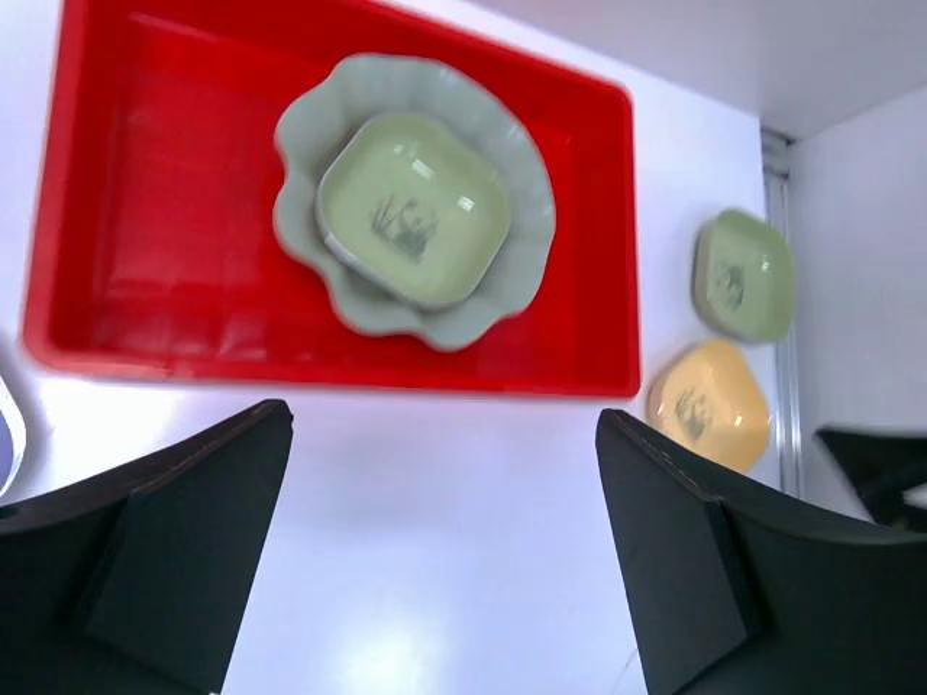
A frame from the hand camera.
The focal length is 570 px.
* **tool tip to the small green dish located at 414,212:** 0.34 m
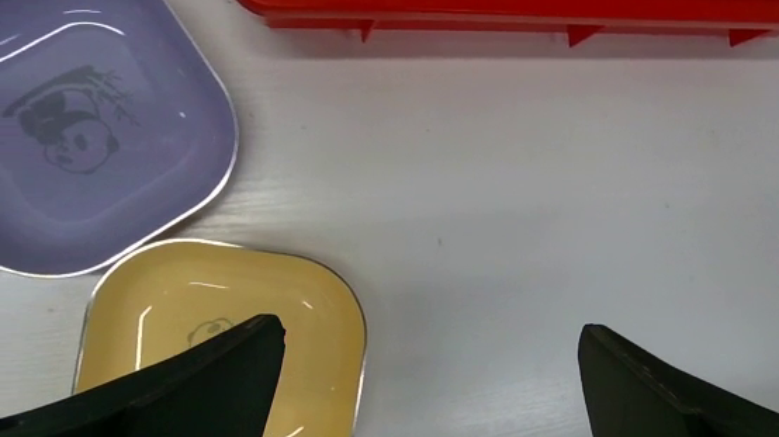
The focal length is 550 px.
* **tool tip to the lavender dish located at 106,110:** 0.25 m
